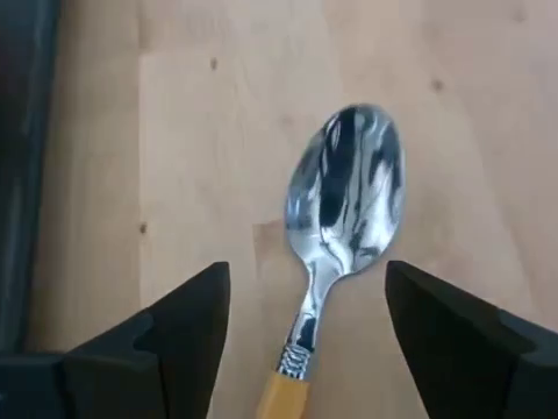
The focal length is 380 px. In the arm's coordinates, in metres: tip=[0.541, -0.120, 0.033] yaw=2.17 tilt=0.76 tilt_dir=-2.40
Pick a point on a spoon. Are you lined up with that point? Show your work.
Spoon: at (348, 175)
Where the gripper would land if lowered straight down: (309, 291)
Offset right in the picture ≈ 0.016 m
Offset up in the picture ≈ 0.038 m
Picture right, in the arm's axes = (cos(yaw), sin(yaw)) = (cos(2.17), sin(2.17)) = (-0.564, 0.826)
Picture up, in the arm's axes = (-sin(yaw), cos(yaw)) = (-0.826, -0.564)
Move = offset right × picture right + offset up × picture up = 0.016 × (-0.564, 0.826) + 0.038 × (-0.826, -0.564) = (-0.040, -0.008) m
Goal = tip + move = (0.541, -0.120) + (-0.040, -0.008) = (0.501, -0.128) m
Length of the move = √((-0.040)² + (-0.008)²) = 0.041 m
Lined up (within 0.02 m)? 0.041 ≥ 0.02, so no
